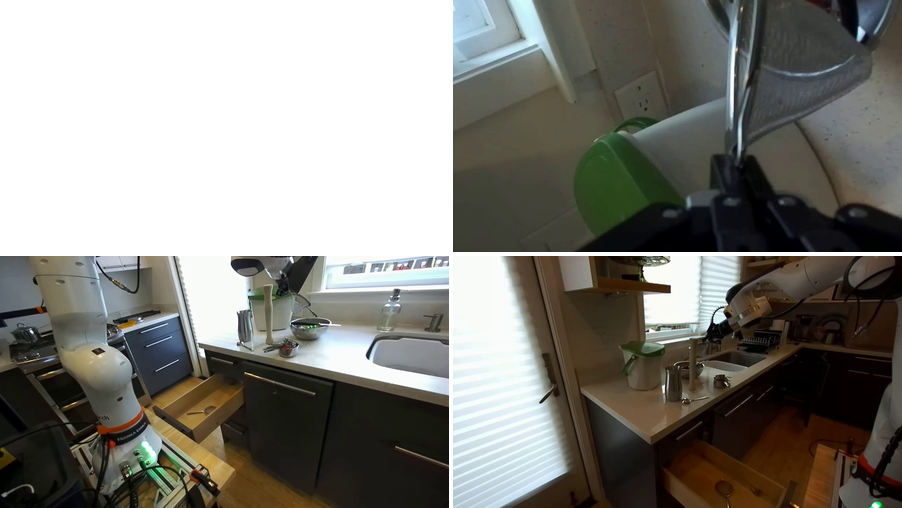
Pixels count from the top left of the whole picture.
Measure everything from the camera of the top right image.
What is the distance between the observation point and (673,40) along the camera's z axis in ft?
2.049

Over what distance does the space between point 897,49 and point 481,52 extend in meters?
0.520

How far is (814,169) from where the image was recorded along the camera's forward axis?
0.488 metres

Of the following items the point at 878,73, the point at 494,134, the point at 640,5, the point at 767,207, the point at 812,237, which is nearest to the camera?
the point at 812,237

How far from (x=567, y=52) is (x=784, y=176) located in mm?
333

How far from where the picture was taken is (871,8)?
0.294 m

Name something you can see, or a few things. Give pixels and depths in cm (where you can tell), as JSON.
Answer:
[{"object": "window", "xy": [466, 6]}, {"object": "strainer", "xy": [802, 47], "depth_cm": 16.1}]

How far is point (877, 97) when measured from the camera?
0.402 meters

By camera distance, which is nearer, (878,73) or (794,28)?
(794,28)

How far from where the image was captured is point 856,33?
0.946 ft

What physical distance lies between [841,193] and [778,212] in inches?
16.23

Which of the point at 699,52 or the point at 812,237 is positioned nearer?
the point at 812,237

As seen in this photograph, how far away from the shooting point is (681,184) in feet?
1.298

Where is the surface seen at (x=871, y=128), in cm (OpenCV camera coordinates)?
(18.6, 0.2, 42.4)

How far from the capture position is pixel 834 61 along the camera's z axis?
0.532ft

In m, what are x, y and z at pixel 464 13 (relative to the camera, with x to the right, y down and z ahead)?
(-0.316, -0.166, 0.617)

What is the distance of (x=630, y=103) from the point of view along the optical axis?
675mm

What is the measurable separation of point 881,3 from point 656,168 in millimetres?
219
